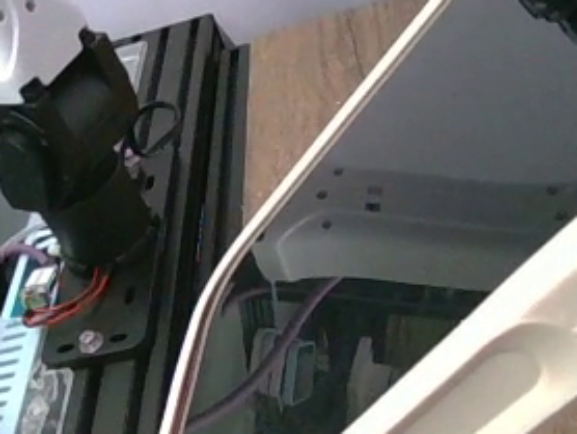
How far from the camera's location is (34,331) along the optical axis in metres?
0.511

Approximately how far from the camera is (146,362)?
1.529 feet

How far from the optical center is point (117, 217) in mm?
502

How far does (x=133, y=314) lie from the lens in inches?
19.07

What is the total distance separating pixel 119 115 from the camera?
18.47 inches

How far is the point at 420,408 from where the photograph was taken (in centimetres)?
7.0

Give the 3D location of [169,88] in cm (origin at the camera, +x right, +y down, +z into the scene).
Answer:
(-10.2, -10.7, 69.6)

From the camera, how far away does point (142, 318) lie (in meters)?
0.479

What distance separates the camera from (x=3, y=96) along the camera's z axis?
0.422m

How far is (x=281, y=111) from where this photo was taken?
62.4 centimetres

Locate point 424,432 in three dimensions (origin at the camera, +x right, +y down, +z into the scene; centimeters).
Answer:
(1.2, 2.0, 7.3)
